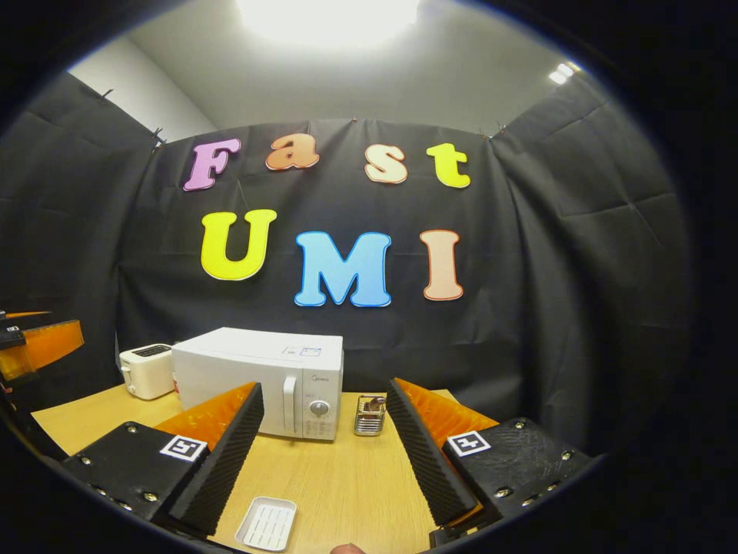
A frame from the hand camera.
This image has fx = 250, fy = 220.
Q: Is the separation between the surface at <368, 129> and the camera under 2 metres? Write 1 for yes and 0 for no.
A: 1
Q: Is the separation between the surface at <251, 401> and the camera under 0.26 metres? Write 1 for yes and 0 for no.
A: 1
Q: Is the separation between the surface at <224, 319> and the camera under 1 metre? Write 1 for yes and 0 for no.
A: 1
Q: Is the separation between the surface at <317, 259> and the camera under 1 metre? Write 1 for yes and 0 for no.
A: 1
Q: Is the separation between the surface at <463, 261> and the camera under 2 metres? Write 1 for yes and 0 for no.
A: 1
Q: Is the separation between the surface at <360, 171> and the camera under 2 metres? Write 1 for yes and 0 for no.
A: 1
